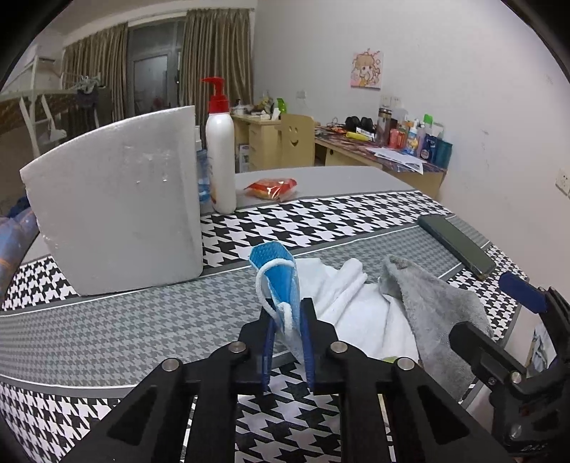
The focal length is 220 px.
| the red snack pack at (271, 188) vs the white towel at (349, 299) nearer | the white towel |
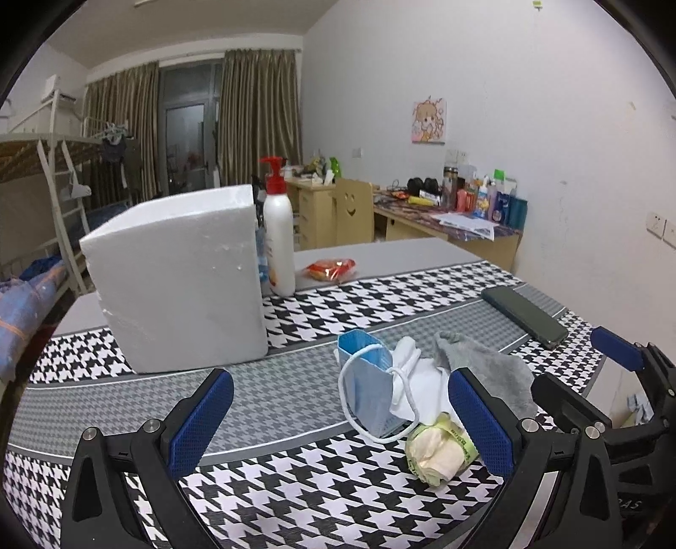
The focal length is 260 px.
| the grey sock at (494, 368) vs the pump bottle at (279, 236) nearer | the grey sock |
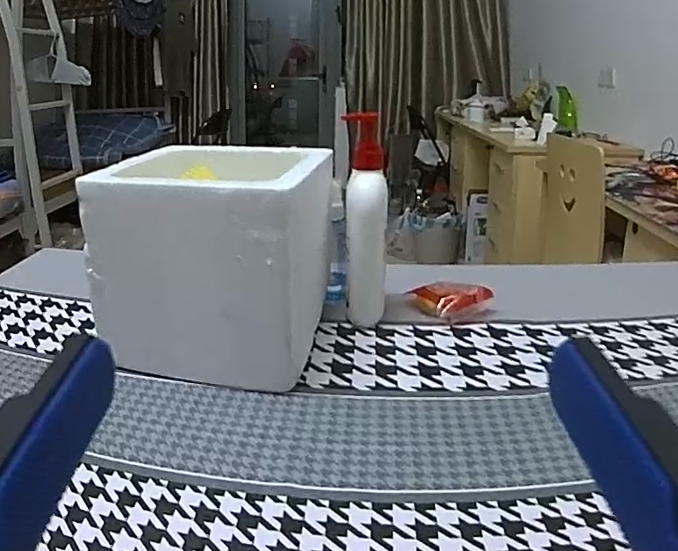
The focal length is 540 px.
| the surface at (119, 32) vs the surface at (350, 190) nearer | the surface at (350, 190) |
